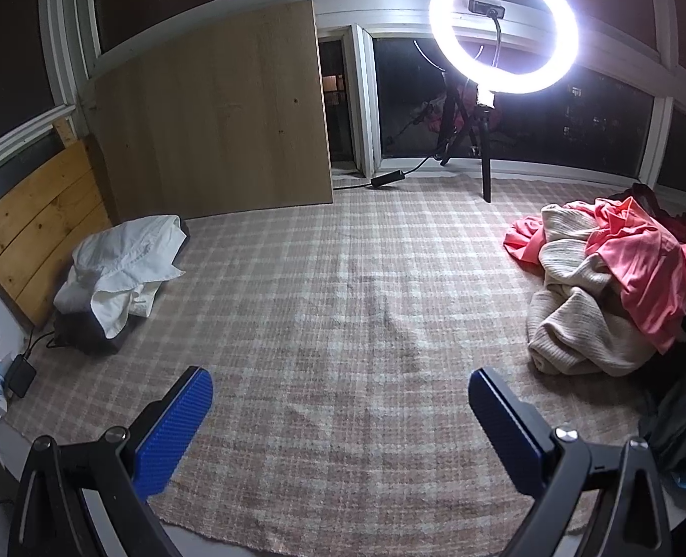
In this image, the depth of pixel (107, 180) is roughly 55.9cm.
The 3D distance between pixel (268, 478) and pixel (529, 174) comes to 79.6cm.
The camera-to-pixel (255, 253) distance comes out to 48.2cm.
